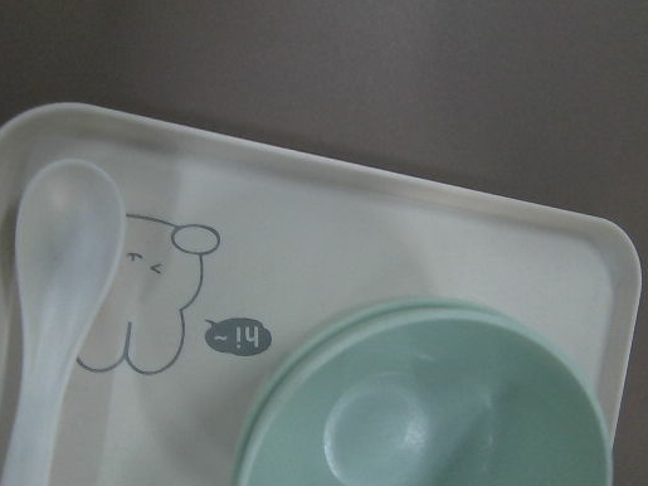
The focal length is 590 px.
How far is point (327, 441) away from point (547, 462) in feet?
0.310

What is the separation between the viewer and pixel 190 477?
0.791 ft

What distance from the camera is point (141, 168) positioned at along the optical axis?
0.229m

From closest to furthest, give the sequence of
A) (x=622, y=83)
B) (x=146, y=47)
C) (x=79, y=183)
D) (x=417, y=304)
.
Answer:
1. (x=79, y=183)
2. (x=146, y=47)
3. (x=417, y=304)
4. (x=622, y=83)

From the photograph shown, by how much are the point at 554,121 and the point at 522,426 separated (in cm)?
14.9

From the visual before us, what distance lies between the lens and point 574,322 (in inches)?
11.97

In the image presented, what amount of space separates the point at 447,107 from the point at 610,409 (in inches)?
7.22

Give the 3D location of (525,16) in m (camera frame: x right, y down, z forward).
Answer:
(0.096, -0.108, 0.286)

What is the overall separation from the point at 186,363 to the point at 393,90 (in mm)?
149

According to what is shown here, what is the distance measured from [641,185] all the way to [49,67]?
0.290 meters

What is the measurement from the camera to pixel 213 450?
0.800ft

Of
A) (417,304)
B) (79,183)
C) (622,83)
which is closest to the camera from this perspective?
(79,183)

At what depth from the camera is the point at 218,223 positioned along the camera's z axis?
0.241m

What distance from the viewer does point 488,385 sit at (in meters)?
0.252

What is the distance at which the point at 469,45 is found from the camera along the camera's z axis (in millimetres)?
277

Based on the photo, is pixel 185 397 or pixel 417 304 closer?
pixel 185 397

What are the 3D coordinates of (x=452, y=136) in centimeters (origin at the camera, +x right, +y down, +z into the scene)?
(6.0, -4.9, 27.6)

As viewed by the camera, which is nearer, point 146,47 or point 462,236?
point 146,47

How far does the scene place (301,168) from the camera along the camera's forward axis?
9.74 inches

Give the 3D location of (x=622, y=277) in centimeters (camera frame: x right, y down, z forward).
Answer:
(15.7, 1.8, 30.9)

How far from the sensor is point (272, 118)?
0.247 meters

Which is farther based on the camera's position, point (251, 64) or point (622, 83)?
point (622, 83)

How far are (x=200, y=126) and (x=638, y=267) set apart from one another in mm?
233
